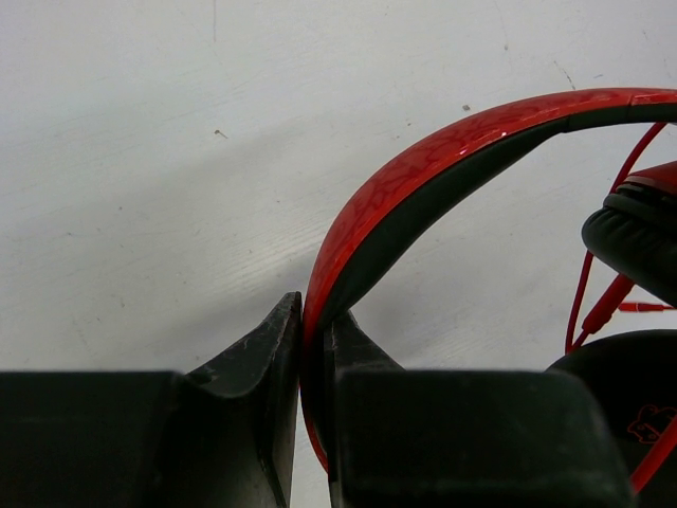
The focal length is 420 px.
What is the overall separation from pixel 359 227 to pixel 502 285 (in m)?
0.27

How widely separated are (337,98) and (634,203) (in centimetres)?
24.7

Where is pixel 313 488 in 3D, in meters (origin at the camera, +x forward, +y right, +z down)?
(0.295, -0.012, 0.165)

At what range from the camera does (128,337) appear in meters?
0.28

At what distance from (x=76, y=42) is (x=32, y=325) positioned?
201mm

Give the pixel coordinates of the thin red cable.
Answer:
[584, 277]

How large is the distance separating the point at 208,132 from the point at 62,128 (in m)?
0.10

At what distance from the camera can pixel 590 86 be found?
14.87 inches

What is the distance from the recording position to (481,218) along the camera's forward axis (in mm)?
342

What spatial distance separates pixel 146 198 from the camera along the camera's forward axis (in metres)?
0.29

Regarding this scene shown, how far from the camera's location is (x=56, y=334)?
0.896 ft

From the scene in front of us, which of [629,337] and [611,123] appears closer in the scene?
[611,123]

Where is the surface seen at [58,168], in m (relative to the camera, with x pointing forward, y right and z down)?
(0.285, -0.188, -0.062)

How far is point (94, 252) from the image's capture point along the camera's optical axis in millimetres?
283

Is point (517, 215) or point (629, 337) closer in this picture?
point (629, 337)

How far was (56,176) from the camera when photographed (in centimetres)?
28.4

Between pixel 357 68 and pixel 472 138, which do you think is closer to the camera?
pixel 472 138

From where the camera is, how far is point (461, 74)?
13.91 inches
